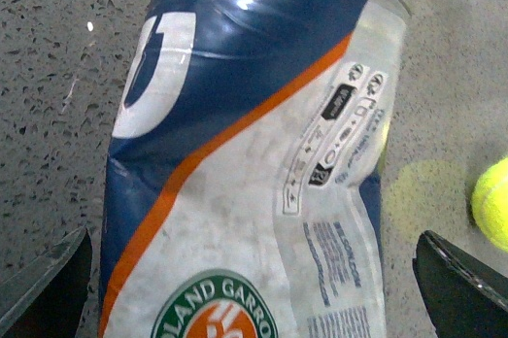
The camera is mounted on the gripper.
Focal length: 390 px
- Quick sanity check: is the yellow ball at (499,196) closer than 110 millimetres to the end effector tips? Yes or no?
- no
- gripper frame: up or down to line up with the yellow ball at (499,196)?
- Move the gripper down.
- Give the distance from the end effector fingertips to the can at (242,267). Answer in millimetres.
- Close to 19 millimetres.
